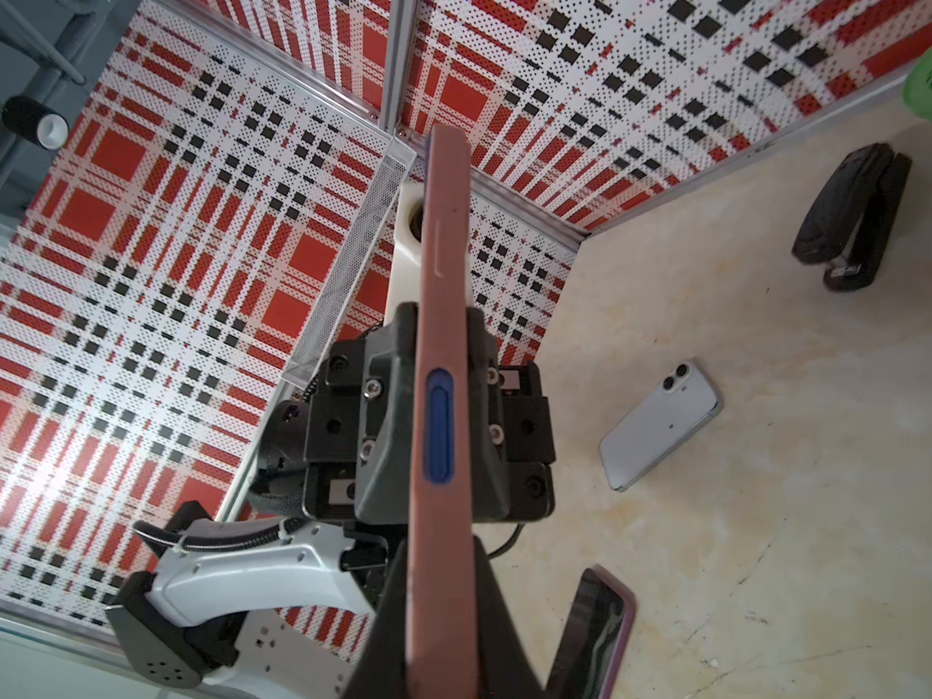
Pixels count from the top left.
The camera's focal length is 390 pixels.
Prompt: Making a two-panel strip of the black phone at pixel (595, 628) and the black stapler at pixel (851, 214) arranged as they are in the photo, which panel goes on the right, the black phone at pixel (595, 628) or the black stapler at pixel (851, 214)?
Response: the black stapler

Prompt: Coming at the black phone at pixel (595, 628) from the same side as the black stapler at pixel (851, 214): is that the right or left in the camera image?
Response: right

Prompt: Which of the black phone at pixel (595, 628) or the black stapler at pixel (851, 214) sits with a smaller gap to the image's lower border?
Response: the black phone

